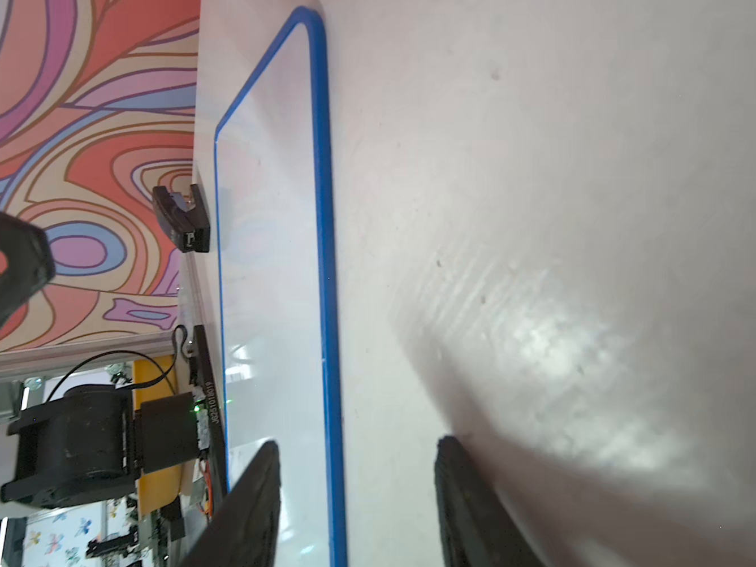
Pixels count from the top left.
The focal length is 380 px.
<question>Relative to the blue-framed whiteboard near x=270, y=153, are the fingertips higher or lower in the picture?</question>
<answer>lower</answer>
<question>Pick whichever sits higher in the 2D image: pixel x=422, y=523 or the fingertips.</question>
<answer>the fingertips</answer>
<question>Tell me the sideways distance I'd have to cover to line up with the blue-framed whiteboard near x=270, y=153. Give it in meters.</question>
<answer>left by 0.053 m</answer>
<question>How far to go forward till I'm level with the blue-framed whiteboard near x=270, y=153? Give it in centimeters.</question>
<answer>14.6 cm</answer>
